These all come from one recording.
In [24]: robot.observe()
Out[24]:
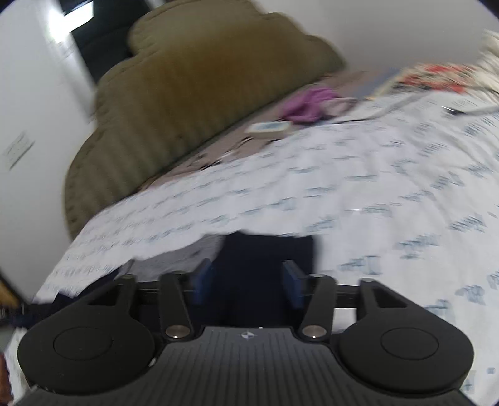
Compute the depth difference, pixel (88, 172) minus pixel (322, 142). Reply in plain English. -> Pixel (88, 172) is farther by 40.5 centimeters.
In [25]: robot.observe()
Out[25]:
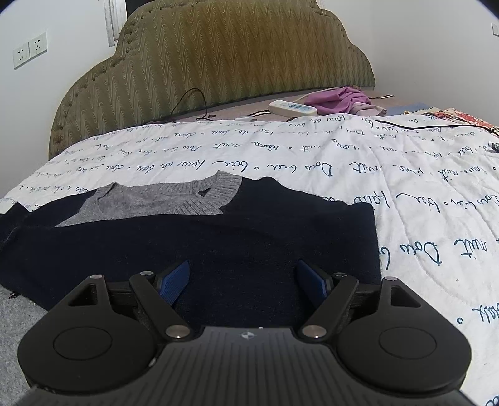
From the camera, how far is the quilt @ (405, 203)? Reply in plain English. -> It's 17.3 centimeters away.
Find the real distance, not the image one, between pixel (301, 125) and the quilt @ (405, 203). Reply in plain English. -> That's roughly 25.9 centimeters.
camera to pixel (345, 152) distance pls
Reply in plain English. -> That's 26.8 centimeters.
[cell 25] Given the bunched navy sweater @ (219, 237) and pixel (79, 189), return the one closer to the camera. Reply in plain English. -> It's the bunched navy sweater @ (219, 237).
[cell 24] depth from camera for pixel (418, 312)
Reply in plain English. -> About 5.6 centimeters.
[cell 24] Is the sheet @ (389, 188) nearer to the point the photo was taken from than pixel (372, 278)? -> No
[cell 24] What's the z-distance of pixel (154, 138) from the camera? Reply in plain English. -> Somewhere near 90.4 centimeters.
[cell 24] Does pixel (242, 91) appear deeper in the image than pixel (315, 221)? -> Yes
